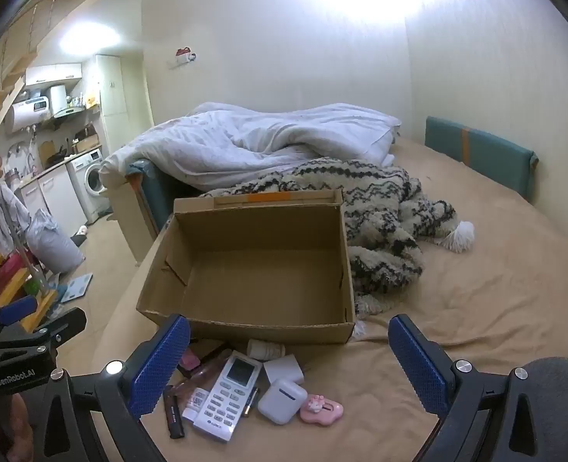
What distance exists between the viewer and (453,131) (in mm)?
1034

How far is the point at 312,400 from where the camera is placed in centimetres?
21.0

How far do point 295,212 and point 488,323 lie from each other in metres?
0.364

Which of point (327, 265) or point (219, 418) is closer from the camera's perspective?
point (219, 418)

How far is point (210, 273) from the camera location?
41.3cm

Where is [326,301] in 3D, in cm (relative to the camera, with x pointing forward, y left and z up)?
(34.9, -6.5, -10.8)

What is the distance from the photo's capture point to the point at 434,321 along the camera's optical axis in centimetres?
28.8

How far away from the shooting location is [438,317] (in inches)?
11.47

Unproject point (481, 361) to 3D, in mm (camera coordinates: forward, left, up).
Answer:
(201, -267, -171)

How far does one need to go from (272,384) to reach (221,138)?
36.78 inches

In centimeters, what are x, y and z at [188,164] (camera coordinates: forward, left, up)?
(64.8, 28.3, 19.9)

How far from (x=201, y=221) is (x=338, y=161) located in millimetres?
398

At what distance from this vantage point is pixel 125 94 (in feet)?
8.353

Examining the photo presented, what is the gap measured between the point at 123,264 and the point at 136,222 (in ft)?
2.168

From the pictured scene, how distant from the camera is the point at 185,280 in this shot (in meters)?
0.398

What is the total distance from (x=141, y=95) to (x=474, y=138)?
406.3 cm

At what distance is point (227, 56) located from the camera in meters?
1.374

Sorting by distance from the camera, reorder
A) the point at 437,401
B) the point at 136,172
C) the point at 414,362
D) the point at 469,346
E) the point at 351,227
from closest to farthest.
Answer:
the point at 437,401, the point at 414,362, the point at 469,346, the point at 351,227, the point at 136,172

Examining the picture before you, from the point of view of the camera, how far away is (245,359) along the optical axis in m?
0.273

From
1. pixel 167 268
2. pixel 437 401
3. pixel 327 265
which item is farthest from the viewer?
pixel 327 265

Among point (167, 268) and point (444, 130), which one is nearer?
point (167, 268)

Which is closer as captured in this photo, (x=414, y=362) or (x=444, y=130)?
(x=414, y=362)

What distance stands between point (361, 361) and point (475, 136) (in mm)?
1255
